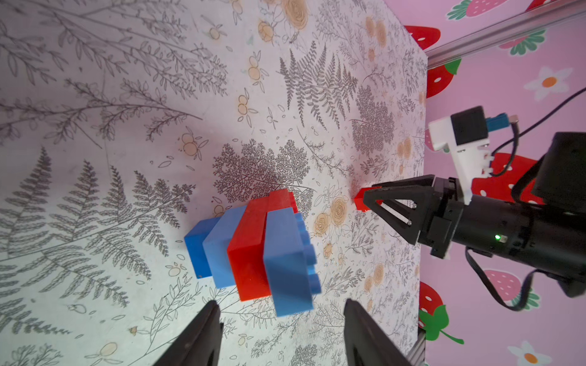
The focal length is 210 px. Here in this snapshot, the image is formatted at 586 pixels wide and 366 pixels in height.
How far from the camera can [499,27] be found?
49.7 centimetres

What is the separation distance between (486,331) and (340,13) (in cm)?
73.7

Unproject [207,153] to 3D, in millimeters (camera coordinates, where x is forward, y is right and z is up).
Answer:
(174, -73, 23)

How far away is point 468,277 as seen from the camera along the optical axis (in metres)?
0.54

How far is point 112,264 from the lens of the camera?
131mm

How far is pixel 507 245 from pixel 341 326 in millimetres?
232

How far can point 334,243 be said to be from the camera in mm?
302

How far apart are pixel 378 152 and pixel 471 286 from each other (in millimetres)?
451

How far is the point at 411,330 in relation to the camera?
1.768ft

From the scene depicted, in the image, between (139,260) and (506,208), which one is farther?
(506,208)

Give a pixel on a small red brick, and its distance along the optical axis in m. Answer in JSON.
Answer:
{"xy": [359, 200], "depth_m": 0.322}

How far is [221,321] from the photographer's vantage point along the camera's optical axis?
0.604 feet

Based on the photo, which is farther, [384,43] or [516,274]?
[516,274]

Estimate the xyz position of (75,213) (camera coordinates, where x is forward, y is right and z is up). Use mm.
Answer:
(119, -132, -17)

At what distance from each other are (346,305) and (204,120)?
16.2cm

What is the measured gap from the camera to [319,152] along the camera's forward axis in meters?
0.27

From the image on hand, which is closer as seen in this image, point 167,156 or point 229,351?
point 167,156

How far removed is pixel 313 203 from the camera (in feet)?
0.88
